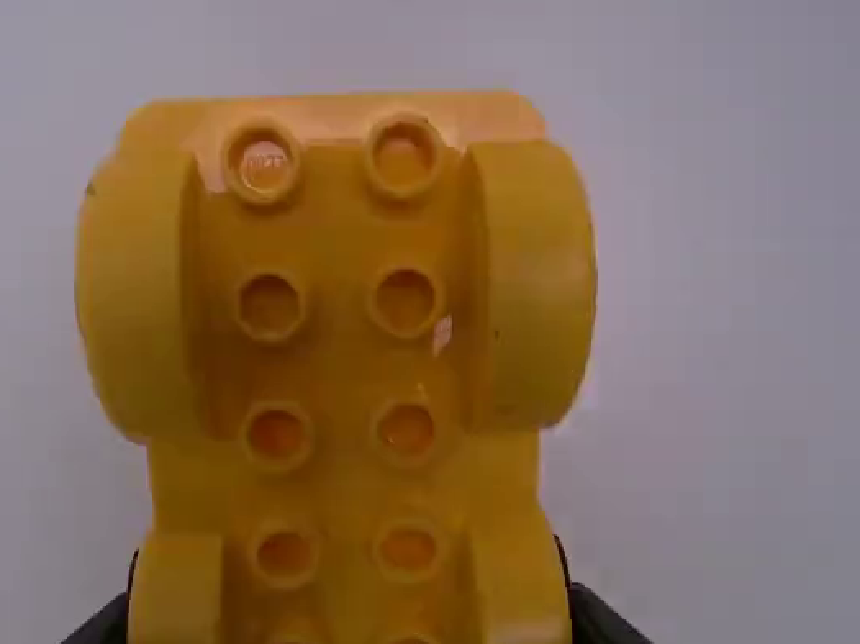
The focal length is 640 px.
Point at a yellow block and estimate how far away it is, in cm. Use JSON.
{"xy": [338, 289], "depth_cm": 7.7}
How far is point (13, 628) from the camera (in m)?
0.178
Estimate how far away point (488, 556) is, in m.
0.081
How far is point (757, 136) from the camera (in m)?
0.151
